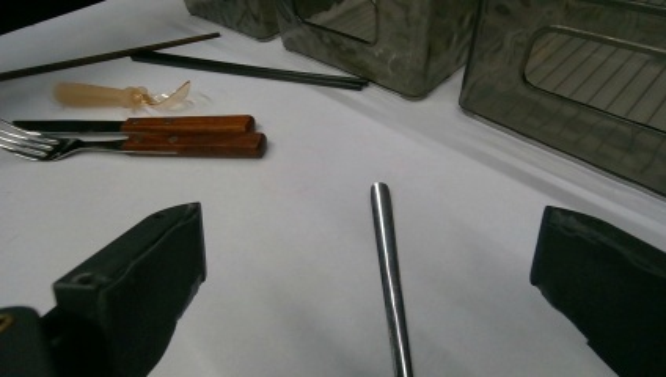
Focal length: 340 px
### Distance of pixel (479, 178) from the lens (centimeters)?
17.7

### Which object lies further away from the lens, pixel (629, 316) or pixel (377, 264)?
pixel (377, 264)

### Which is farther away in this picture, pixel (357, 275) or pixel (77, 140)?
pixel (77, 140)

